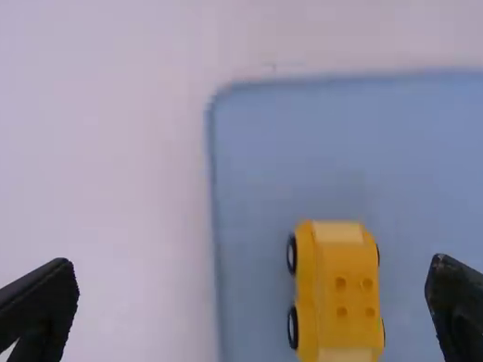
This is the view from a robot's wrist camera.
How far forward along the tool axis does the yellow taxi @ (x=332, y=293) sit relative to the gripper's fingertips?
about 7.0 cm
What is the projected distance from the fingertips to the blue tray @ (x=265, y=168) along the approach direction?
about 17.3 cm
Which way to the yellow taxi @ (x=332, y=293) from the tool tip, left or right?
right
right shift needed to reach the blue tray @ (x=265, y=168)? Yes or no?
yes
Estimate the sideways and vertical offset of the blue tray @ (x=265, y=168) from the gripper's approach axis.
1.2 cm right / 6.7 cm down
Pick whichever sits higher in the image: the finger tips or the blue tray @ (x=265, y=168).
the blue tray @ (x=265, y=168)
